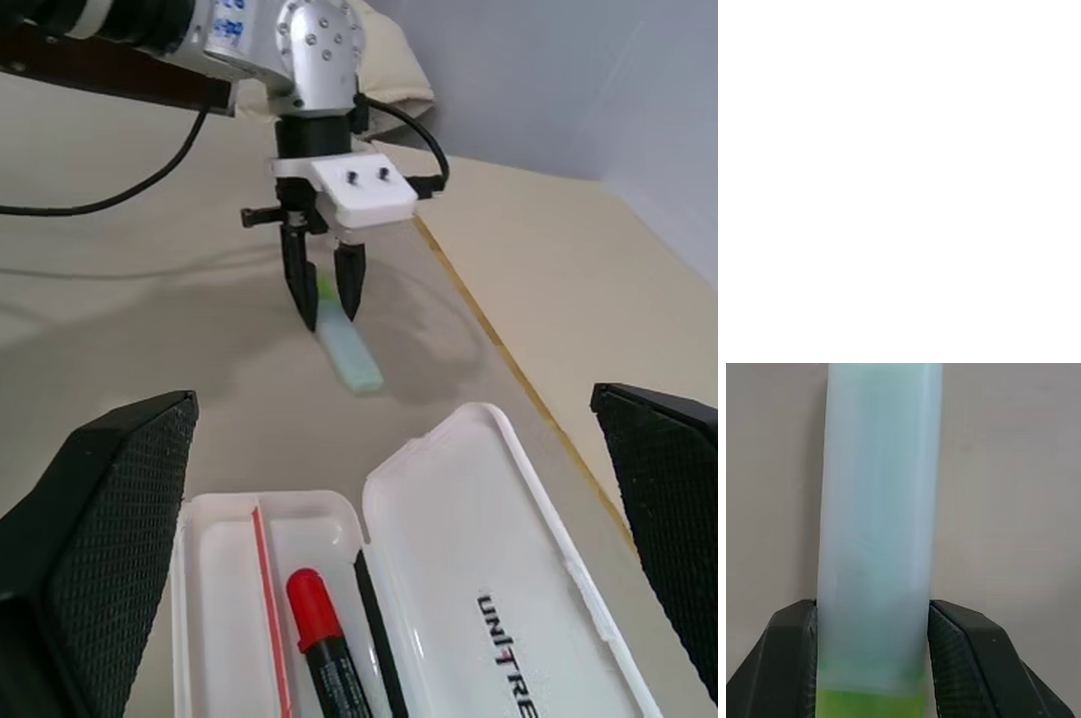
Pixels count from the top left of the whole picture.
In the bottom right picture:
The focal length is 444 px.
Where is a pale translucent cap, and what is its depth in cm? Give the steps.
Location: (875, 617)
Opposite edges: (822, 507), (934, 513)
Span in the image = √((934 - 822)² + (513 - 507)²) = 112 px
Actual span ≈ 2.4 cm
Depth = focal length × actual span / span in the image = 444 × 2.4 / 112 = 9.5 cm
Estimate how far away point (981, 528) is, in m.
0.092
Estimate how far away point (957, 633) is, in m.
0.079
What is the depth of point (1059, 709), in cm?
6.5
